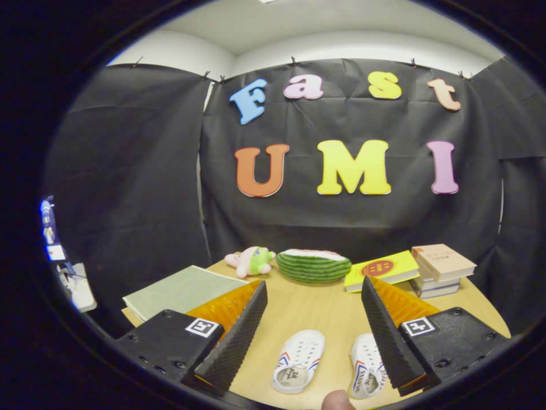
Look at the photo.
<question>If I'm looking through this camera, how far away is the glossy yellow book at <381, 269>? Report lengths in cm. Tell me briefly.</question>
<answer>About 54.2 cm from the camera.</answer>
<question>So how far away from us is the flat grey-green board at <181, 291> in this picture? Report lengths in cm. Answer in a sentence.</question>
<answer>It's 40.6 cm away.</answer>
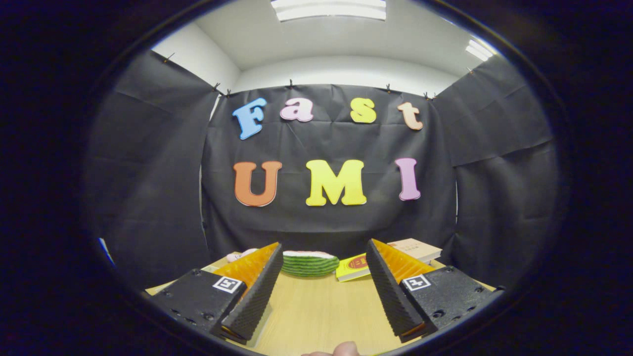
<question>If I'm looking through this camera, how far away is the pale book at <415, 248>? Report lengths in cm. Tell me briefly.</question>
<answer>About 58.6 cm from the camera.</answer>
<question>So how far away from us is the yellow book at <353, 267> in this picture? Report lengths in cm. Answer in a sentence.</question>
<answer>It's 59.2 cm away.</answer>
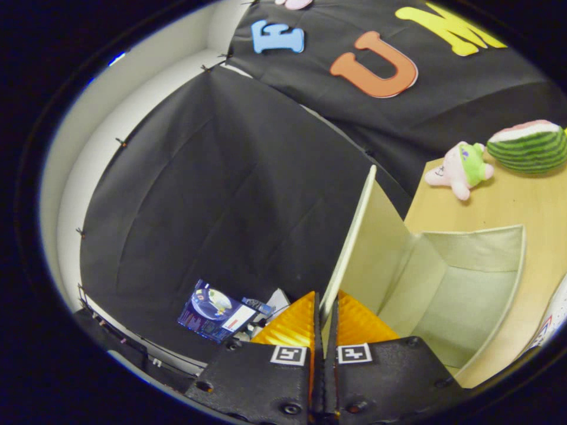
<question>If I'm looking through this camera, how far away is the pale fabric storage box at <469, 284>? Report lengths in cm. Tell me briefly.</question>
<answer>About 21.3 cm from the camera.</answer>
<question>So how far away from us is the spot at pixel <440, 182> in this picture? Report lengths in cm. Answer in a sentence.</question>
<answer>It's 45.8 cm away.</answer>
